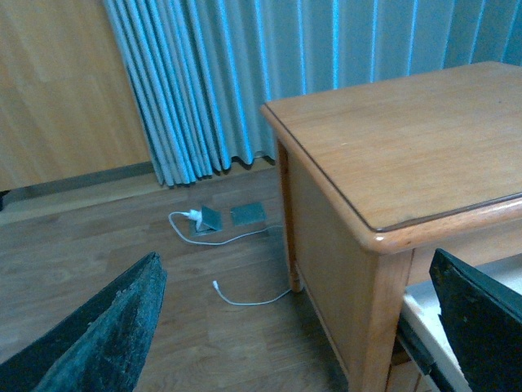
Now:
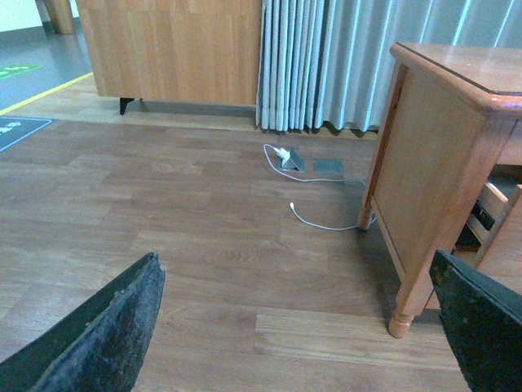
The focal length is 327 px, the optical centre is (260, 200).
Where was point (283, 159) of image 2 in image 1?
[197, 221]
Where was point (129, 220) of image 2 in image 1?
hidden
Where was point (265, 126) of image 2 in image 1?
[170, 183]
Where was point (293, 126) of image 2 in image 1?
[201, 174]
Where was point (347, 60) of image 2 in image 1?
[236, 93]
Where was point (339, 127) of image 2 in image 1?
[249, 162]
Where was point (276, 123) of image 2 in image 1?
[180, 177]
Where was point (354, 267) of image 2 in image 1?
[298, 350]
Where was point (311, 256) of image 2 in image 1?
[247, 352]
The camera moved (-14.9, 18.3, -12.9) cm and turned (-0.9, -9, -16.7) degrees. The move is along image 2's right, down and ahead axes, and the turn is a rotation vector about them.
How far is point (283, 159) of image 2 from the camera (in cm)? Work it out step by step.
In image 1: (197, 221)
Lens distortion: small
Corrected for the turn = (197, 221) rotated by (0.9, 9, 16.7) degrees = (246, 204)
Disparity in y = 204 - 159 = 45 px
Pixels from centre = 204 - 200 = 4 px
Depth = (focal length × move down - pixels from centre × move ahead) / disparity = (327 × 18.3 - 4 × (-12.9)) / 45 = (5984.1 - (-51.6)) / 45 = 6035.7 / 45 = 134.1 cm
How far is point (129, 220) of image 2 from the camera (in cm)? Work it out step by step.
In image 1: hidden, so can't triangulate
Depth by eye ≈ 99.9 cm
